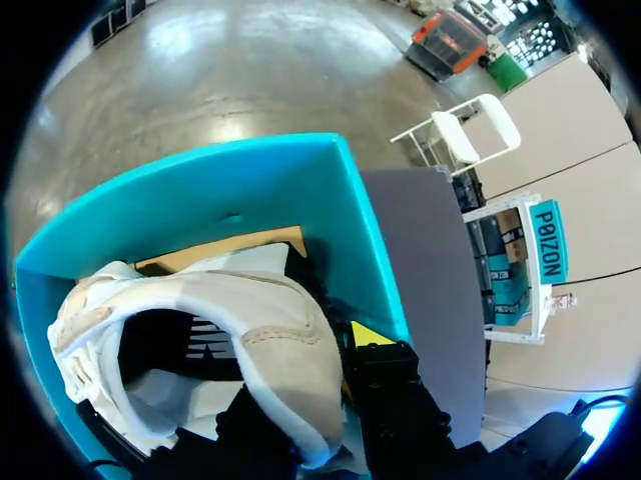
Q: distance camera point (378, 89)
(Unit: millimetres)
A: That's 1523 millimetres.
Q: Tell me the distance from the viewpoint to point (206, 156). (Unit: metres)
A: It's 0.089 metres away.
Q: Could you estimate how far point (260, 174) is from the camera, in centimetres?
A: I'd say 12.5 centimetres.
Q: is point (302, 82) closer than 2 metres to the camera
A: Yep.
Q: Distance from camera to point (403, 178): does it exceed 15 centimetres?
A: Yep.
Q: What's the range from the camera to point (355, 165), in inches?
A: Maybe 4.7 inches.
